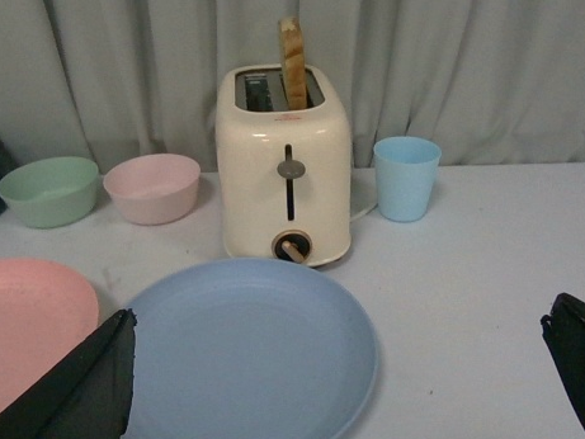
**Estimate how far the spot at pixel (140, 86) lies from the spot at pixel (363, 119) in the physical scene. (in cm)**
about 29.2cm

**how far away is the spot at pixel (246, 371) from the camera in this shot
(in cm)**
about 41.9cm

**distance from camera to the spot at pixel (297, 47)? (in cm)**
about 48.1cm

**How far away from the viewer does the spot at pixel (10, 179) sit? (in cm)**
about 63.0cm

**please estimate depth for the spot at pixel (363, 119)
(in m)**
about 0.670m

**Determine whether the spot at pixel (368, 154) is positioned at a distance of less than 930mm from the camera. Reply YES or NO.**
YES

